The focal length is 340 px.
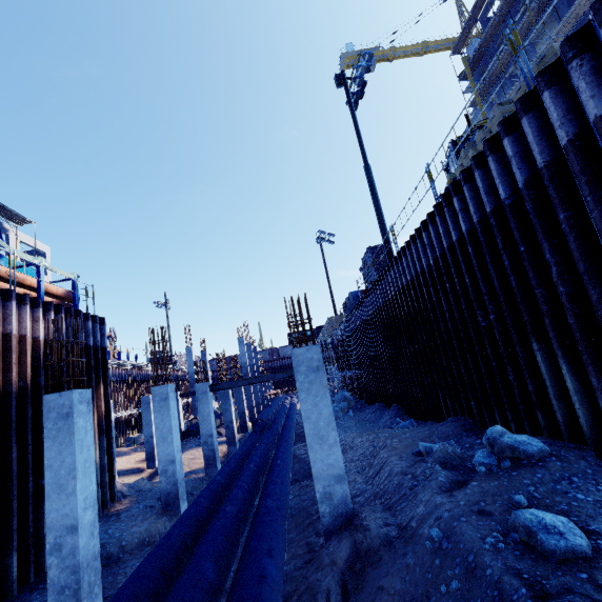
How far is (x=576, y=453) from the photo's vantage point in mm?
5507

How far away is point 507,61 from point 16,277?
156 feet

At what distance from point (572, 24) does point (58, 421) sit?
143 feet

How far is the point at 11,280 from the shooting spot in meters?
9.49

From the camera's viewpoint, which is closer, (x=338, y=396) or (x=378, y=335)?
(x=378, y=335)

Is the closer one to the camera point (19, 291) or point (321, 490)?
point (321, 490)

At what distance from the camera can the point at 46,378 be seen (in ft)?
32.3

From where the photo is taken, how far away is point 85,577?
5956 millimetres

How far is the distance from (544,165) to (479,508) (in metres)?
5.21

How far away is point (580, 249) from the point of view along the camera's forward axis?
5.10 metres

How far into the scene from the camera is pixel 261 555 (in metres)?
4.62

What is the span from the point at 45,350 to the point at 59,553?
20.2 ft

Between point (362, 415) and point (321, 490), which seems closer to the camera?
point (321, 490)

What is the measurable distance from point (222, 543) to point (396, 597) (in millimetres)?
2666

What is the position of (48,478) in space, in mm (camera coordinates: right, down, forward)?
(-4783, 3361, 6180)

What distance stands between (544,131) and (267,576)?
753cm

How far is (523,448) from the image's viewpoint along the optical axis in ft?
18.6

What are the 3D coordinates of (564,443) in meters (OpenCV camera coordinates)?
(4.45, 2.41, 5.86)

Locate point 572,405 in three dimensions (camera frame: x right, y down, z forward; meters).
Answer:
(4.62, 1.79, 5.94)

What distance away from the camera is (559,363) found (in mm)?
5851

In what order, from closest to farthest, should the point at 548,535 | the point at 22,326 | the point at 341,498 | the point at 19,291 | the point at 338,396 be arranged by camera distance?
1. the point at 548,535
2. the point at 341,498
3. the point at 22,326
4. the point at 19,291
5. the point at 338,396

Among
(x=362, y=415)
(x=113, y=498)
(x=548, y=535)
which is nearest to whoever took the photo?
(x=548, y=535)

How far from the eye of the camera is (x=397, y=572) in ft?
15.3
